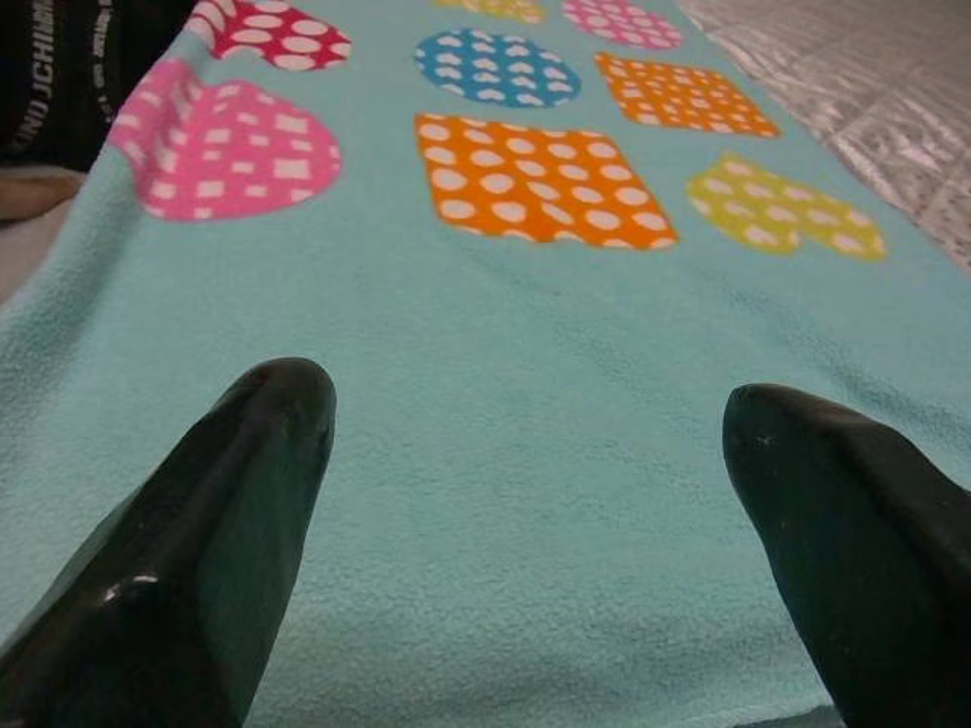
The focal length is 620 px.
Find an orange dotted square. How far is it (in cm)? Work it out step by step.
Location: (543, 185)
Edge pixels: (427, 171), (652, 196)
Apparent size = √((652 - 427)² + (196 - 171)²) = 226 px
Physical size ≈ 13.6 cm
Depth = focal length × physical size / apparent size = 620 × 13.6 / 226 = 37.3 cm
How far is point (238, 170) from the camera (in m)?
0.309
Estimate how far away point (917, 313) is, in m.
0.339
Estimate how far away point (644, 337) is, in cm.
27.8
